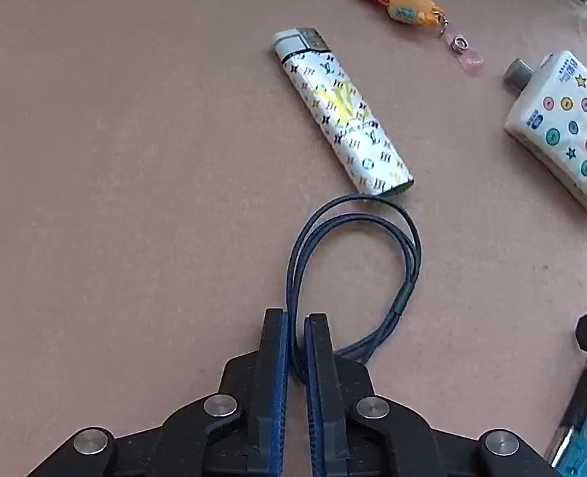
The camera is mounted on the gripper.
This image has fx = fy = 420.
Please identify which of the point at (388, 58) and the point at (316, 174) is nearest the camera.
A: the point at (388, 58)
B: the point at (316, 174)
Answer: B
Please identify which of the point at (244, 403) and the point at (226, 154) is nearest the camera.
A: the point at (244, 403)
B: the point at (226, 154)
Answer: A
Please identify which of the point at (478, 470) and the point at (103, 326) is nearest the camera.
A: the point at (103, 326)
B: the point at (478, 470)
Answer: B
